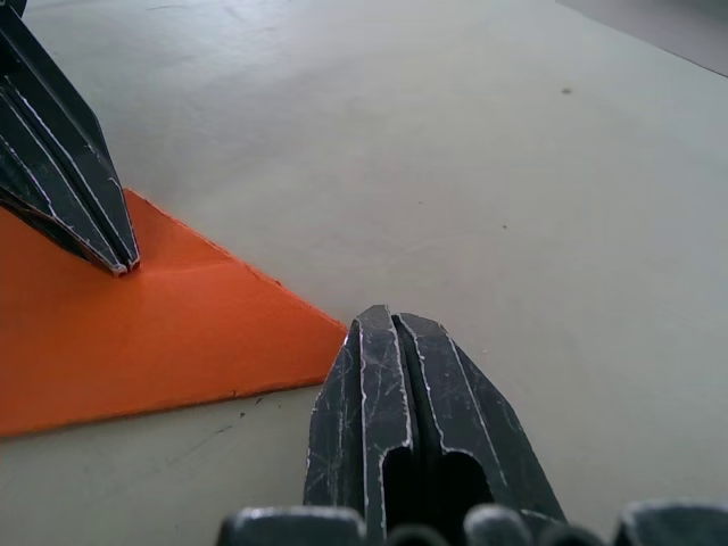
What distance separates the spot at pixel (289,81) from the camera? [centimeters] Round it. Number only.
19
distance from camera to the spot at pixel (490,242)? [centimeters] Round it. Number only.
13
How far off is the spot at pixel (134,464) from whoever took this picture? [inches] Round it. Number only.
4
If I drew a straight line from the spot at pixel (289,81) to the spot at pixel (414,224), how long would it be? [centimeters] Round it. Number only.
9
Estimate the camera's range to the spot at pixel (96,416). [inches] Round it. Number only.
4
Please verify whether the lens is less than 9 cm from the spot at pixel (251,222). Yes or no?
no
